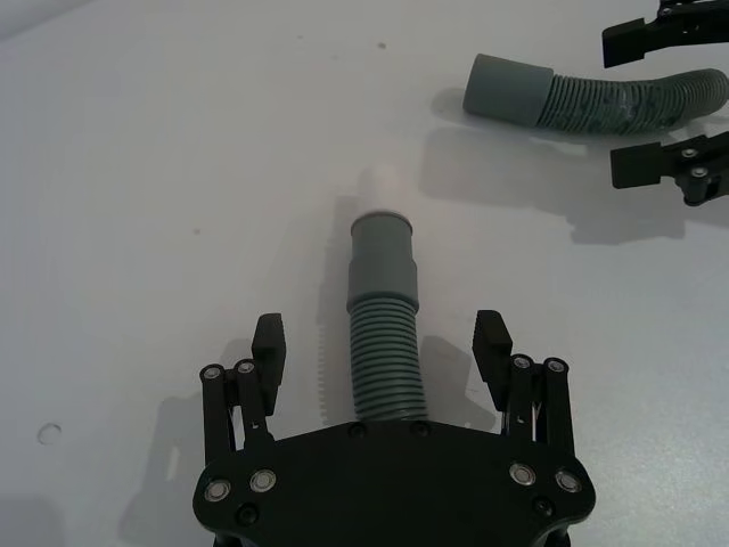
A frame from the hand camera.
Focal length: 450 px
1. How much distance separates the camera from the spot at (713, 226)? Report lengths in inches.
Approx. 8.3 inches
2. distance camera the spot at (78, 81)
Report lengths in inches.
Approx. 8.7 inches
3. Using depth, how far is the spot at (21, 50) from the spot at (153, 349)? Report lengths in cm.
Approx. 18.9 centimeters
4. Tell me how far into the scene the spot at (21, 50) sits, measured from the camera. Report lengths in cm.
Approx. 23.1 centimeters
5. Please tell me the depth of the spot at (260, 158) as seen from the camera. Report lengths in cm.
Approx. 20.5 centimeters
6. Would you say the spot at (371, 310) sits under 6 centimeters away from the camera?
No
